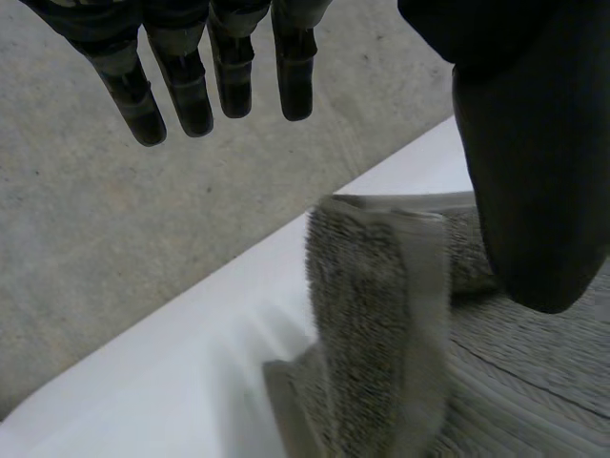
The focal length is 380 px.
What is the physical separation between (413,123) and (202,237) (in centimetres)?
38.4

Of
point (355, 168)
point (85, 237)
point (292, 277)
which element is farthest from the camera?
point (355, 168)

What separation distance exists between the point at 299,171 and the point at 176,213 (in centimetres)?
18.4

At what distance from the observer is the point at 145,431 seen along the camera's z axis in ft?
0.924

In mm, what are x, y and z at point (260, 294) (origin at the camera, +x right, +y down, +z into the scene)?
(-47, 64, 388)

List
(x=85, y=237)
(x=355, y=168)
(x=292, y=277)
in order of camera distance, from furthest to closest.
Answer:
1. (x=355, y=168)
2. (x=85, y=237)
3. (x=292, y=277)

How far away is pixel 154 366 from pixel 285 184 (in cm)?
29.9

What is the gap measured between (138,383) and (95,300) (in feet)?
0.579

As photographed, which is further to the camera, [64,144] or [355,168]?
[355,168]

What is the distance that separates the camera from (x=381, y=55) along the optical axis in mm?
581

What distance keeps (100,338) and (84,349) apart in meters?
0.023

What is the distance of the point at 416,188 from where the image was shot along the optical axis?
0.423 meters

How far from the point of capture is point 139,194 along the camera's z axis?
479 millimetres

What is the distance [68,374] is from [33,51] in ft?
1.254

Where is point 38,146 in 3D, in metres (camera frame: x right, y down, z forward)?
(-0.312, -0.100, 0.432)

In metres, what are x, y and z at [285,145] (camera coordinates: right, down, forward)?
(-0.030, -0.125, 0.542)

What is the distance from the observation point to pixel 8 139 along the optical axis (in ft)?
1.382

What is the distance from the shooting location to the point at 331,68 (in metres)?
0.553

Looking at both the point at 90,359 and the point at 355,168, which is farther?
the point at 355,168

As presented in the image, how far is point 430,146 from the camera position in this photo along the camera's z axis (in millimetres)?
544

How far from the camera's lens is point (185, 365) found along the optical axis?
0.335m

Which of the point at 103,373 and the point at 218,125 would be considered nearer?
the point at 103,373

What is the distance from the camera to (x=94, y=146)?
1.487 feet
